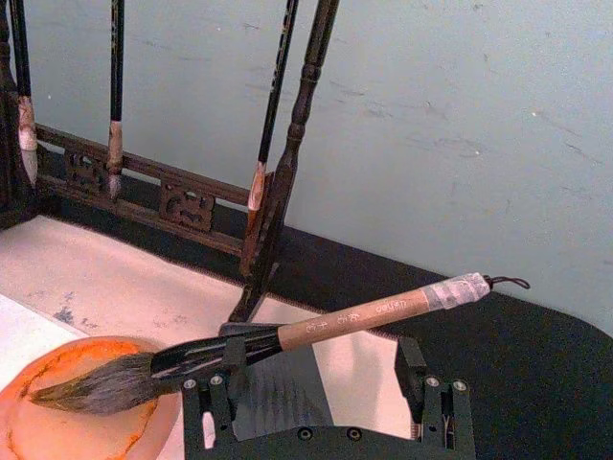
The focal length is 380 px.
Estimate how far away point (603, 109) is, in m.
0.364
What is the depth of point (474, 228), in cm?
44.4
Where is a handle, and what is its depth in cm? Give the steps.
Location: (456, 291)
Edge pixels: (280, 340), (488, 283)
Size in the image = sqrt((488 - 280)**2 + (340 - 283)**2) = 216 px
Actual size ~ 11.3 cm
Distance from the camera = focal length * actual size / size in the image = 380 * 11.3 / 216 = 19.9 cm
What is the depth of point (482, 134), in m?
0.400
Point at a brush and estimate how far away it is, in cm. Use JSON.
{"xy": [135, 379], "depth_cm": 20.2}
